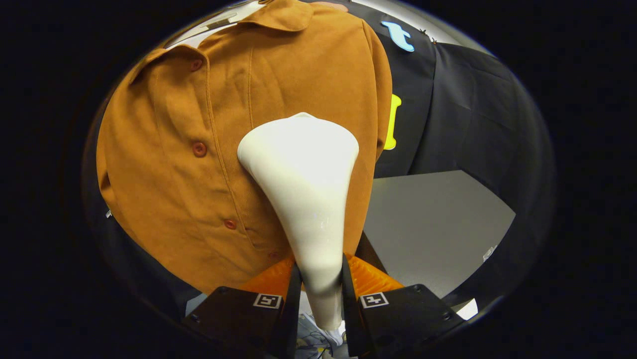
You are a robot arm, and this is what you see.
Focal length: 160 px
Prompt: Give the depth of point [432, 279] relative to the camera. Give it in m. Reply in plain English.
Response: Somewhere near 0.145 metres.

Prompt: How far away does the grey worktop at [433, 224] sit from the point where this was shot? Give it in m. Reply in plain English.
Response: That's 0.244 metres.

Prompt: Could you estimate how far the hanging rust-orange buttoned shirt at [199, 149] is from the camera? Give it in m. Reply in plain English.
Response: Approximately 0.113 metres.

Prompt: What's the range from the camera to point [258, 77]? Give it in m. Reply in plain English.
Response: I'd estimate 0.100 metres.

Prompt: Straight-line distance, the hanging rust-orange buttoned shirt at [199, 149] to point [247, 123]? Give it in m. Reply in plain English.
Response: My estimate is 0.054 metres.

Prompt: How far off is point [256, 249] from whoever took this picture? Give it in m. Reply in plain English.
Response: I'd estimate 0.184 metres.

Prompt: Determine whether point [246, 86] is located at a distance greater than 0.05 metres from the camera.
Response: Yes

